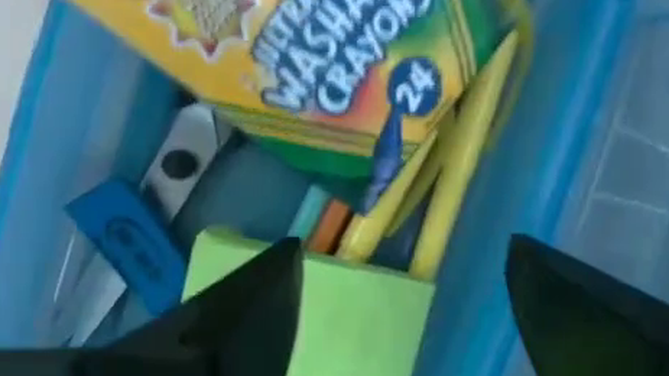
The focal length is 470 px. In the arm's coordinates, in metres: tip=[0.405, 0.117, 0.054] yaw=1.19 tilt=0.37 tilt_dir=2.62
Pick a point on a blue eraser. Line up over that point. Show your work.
Blue eraser: pixel (126, 239)
Spot straight below the gripper: (385, 237)
Gap right in the picture ≈ -0.080 m
Gap up in the picture ≈ 0.000 m
Picture right, in the arm's axes = (cos(yaw), sin(yaw)) = (cos(1.19), sin(1.19)) = (0.372, 0.928)
Picture up, in the arm's axes = (-sin(yaw), cos(yaw)) = (-0.928, 0.372)
Move = gap right × picture right + gap up × picture up = -0.080 × (0.372, 0.928) + 0.000 × (-0.928, 0.372) = (-0.030, -0.074) m
Goal = tip + move = (0.405, 0.117) + (-0.030, -0.074) = (0.375, 0.043) m
Length of the move = √((-0.030)² + (-0.074)²) = 0.080 m
Lined up to begin with (within 0.02 m)? 0.080 ≥ 0.02, so no
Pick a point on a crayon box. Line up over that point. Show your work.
Crayon box: pixel (285, 31)
Spot straight below the gripper: (385, 237)
Gap right in the picture ≈ -0.028 m
Gap up in the picture ≈ 0.052 m
Picture right, in the arm's axes = (cos(yaw), sin(yaw)) = (cos(1.19), sin(1.19)) = (0.372, 0.928)
Picture up, in the arm's axes = (-sin(yaw), cos(yaw)) = (-0.928, 0.372)
Move = gap right × picture right + gap up × picture up = -0.028 × (0.372, 0.928) + 0.052 × (-0.928, 0.372) = (-0.059, -0.007) m
Goal = tip + move = (0.405, 0.117) + (-0.059, -0.007) = (0.346, 0.110) m
Length of the move = √((-0.059)² + (-0.007)²) = 0.059 m
Lined up to begin with (within 0.02 m)? 0.059 ≥ 0.02, so no
